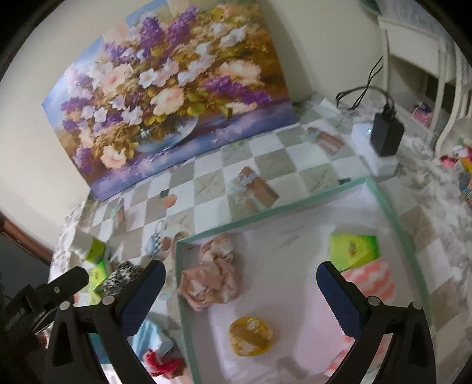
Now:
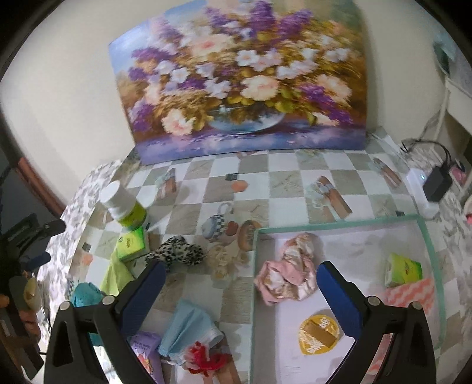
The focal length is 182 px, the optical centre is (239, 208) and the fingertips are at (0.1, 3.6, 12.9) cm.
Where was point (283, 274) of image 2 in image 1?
[199, 281]
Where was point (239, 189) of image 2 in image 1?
[170, 204]
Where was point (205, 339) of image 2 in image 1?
[155, 346]
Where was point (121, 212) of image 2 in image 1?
[83, 252]
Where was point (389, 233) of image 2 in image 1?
[327, 209]
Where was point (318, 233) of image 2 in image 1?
[239, 230]
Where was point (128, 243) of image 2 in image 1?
[96, 276]
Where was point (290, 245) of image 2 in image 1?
[206, 250]
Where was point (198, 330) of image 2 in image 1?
[150, 339]
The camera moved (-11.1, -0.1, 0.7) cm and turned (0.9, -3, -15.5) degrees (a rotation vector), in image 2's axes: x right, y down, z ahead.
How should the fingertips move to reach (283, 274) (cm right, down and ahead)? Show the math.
Same point in image 1: (199, 281)
Lens distortion: too large to triangulate
Estimated depth ~ 19.8 cm
Right of the camera ~ 5.2 cm
Down from the camera ~ 7.7 cm
Offset = (right, down, depth) - fingertips = (5.2, 7.7, 19.8) - (0.1, 3.6, 12.9) = (5.1, 4.1, 6.9) cm
If I closed now, would that point be between the fingertips? no
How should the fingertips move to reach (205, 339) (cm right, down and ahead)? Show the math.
Same point in image 1: (155, 346)
Lens distortion: too large to triangulate
Estimated depth ~ 17.4 cm
Right of the camera ~ -4.1 cm
Down from the camera ~ 15.8 cm
Offset = (right, down, depth) - fingertips = (-4.1, 15.8, 17.4) - (0.1, 3.6, 12.9) = (-4.2, 12.2, 4.5) cm
If I closed now, would that point be between the fingertips? no
